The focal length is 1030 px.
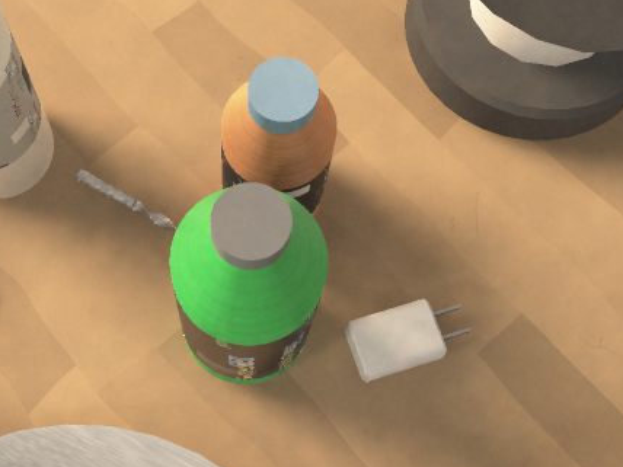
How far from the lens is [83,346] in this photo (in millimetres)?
522

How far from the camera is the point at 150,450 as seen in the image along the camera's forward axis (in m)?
0.49

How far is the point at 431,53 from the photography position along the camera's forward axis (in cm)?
55.1

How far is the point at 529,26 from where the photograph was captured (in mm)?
490

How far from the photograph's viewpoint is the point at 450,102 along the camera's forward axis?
1.858ft

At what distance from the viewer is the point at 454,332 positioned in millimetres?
526

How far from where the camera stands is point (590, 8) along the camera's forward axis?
454 millimetres

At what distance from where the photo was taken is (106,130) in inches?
22.01
